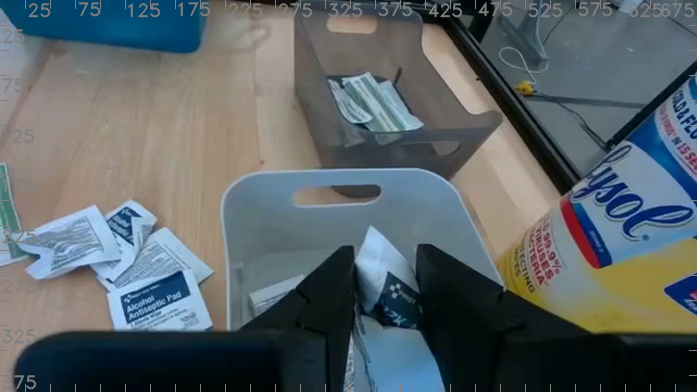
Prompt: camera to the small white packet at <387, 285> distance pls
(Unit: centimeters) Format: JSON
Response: {"estimate_cm": 9.3}

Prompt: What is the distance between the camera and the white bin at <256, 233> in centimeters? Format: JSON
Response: {"estimate_cm": 22.6}

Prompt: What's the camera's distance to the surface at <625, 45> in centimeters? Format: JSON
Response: {"estimate_cm": 263.9}

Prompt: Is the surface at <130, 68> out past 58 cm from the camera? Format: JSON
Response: {"estimate": false}

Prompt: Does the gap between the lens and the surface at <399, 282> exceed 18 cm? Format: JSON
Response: {"estimate": false}

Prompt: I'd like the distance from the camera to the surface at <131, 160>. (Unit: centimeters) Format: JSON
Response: {"estimate_cm": 28.0}

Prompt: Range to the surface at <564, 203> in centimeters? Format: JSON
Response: {"estimate_cm": 20.0}

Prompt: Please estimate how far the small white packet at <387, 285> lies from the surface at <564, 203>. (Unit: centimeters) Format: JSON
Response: {"estimate_cm": 15.7}

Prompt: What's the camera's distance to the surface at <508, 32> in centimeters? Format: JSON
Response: {"estimate_cm": 252.6}

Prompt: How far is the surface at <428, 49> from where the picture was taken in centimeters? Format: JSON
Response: {"estimate_cm": 50.8}

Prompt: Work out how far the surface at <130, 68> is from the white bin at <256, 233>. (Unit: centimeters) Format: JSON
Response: {"estimate_cm": 25.0}

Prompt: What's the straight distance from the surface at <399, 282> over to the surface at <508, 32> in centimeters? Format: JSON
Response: {"estimate_cm": 293.9}

